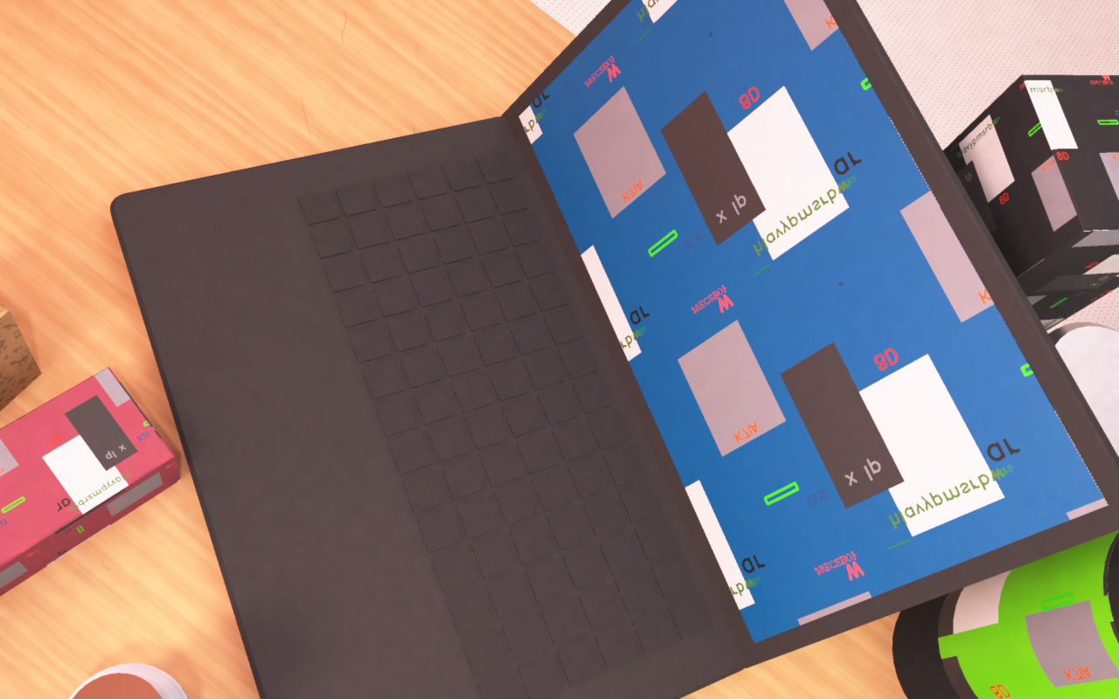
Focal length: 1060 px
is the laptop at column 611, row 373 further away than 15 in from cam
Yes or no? Yes
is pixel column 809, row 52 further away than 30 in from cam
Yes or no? No
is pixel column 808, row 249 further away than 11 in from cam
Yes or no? Yes
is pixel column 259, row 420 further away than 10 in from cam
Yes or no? Yes
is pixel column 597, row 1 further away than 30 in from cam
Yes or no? Yes
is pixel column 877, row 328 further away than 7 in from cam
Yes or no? Yes
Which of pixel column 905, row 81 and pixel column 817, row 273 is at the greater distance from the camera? Pixel column 905, row 81
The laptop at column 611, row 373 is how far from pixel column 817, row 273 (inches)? 4.9 in
